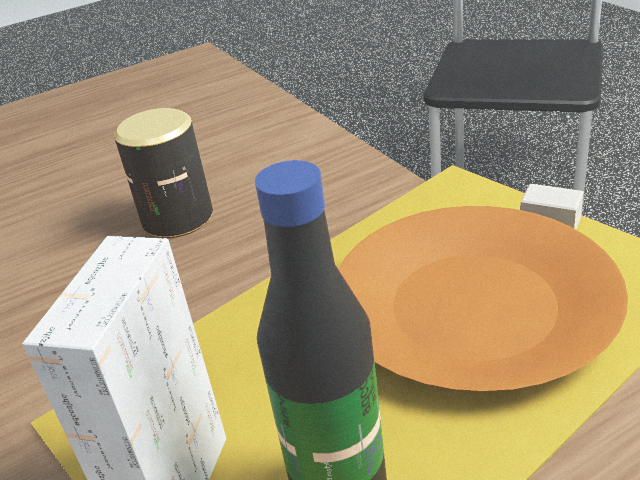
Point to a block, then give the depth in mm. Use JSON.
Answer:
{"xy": [554, 203], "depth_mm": 638}

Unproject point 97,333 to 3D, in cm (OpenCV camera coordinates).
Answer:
(-10.6, 4.5, 34.8)

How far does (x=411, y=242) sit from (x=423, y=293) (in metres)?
0.06

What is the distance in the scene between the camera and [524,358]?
0.53 m

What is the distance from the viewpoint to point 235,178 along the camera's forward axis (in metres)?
0.81

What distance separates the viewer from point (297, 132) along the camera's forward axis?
2.905 feet

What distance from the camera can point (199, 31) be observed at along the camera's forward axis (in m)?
4.00

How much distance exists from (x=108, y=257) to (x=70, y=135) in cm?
61.4

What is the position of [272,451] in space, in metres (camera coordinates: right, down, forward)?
(-0.032, 0.143, 0.493)

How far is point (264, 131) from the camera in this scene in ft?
2.95

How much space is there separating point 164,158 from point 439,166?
143.3 centimetres

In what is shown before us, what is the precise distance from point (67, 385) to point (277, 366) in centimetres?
10.4

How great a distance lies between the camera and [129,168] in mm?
688

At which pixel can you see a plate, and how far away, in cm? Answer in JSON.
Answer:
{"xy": [485, 297], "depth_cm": 58.9}

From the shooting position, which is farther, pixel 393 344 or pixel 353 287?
pixel 353 287

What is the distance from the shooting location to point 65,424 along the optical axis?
15.03 inches

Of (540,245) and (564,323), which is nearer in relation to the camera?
(564,323)

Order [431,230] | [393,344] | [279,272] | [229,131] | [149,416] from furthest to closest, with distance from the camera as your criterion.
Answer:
[229,131] → [431,230] → [393,344] → [149,416] → [279,272]

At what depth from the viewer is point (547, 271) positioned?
1.976 ft
